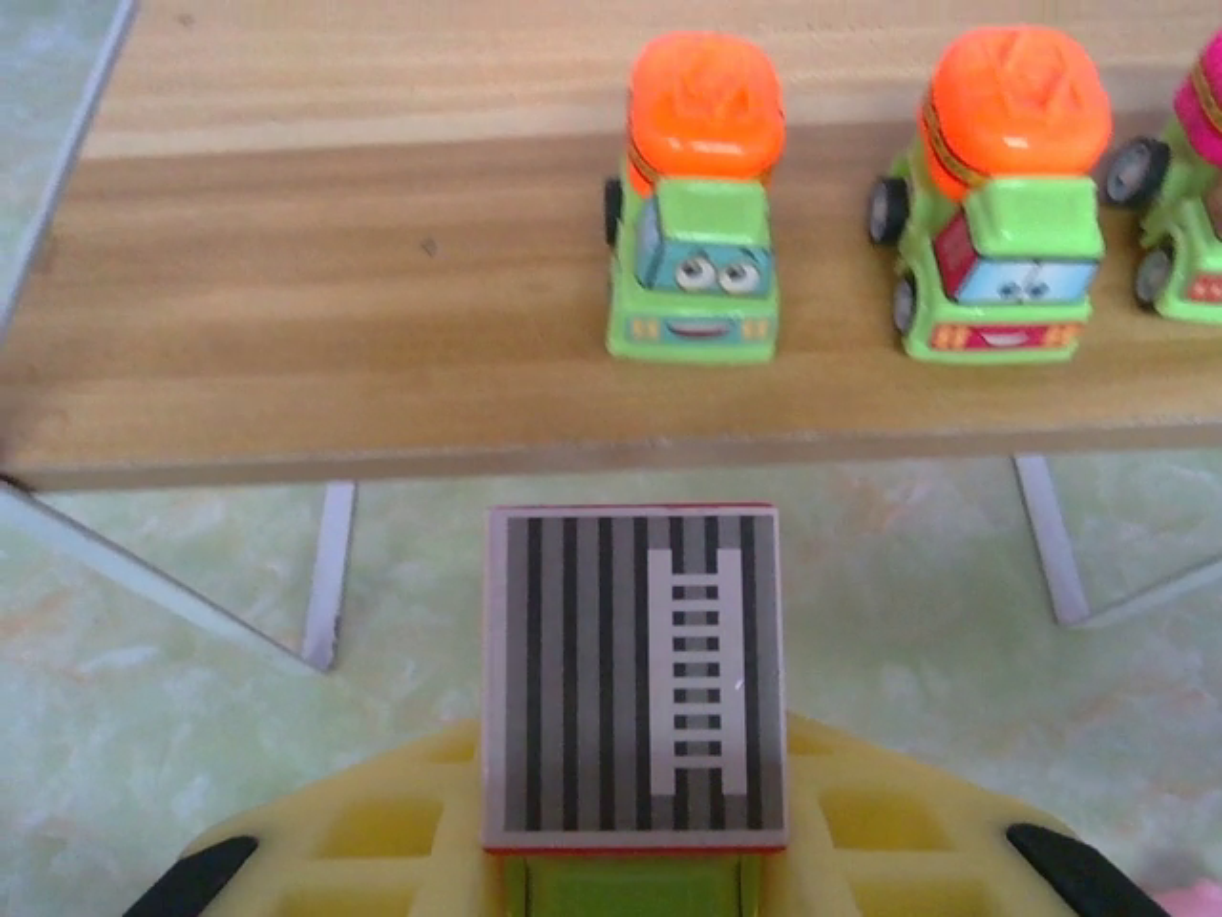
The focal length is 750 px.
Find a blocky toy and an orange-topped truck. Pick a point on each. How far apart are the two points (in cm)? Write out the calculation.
Blocky toy: at (986, 205), depth: about 11.7 cm
Orange-topped truck: at (684, 205), depth: about 11.6 cm
Gap across the image: about 4.8 cm
Depth gap = 11.7 - 11.6 = 0.1 cm
Distance = sqrt(gap across the image^2 + depth gap^2) = sqrt(4.8^2 + 0.1^2) = 4.8 cm
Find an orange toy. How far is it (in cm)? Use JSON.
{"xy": [1016, 100], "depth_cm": 11.6}
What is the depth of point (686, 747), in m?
0.064
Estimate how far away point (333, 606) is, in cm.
28.3
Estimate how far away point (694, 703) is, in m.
0.065
